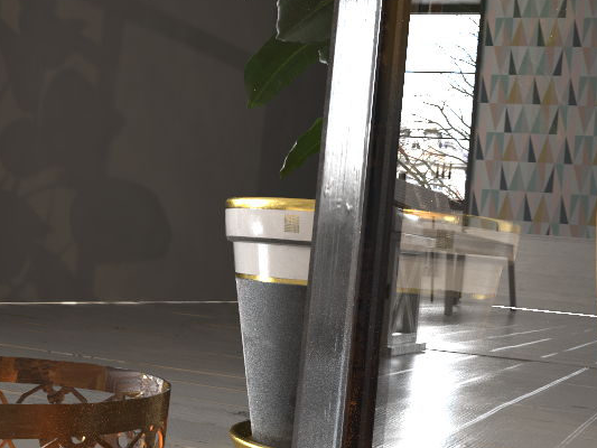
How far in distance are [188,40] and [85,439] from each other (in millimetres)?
4068

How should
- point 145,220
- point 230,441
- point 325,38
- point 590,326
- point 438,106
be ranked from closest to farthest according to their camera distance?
point 590,326 < point 438,106 < point 325,38 < point 230,441 < point 145,220

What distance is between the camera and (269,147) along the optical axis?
4952 mm

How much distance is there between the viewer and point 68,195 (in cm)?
364

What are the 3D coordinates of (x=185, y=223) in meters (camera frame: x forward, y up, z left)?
(4.33, 0.00, 0.48)

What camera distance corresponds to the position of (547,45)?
422mm

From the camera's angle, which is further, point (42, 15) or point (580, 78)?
point (42, 15)

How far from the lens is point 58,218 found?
3.61m

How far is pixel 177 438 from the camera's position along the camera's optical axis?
1248 mm

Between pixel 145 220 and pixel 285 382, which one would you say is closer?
pixel 285 382

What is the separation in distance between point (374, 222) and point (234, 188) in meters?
4.12

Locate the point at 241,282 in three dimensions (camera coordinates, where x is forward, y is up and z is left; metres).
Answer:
(1.14, -0.07, 0.06)

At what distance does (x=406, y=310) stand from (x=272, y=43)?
0.85 meters

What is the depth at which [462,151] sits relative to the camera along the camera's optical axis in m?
0.49

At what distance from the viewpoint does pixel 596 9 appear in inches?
15.3

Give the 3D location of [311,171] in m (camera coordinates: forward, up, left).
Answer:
(5.41, 0.28, -0.07)

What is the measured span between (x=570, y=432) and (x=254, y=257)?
74 cm

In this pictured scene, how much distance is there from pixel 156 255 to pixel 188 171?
407mm

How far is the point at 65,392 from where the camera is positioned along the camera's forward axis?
0.38m

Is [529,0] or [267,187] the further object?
[267,187]

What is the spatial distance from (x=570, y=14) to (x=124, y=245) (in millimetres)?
3646

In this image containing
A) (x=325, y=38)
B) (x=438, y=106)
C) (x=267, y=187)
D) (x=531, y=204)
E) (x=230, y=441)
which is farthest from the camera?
(x=267, y=187)

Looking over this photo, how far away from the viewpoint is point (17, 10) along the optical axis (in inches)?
132
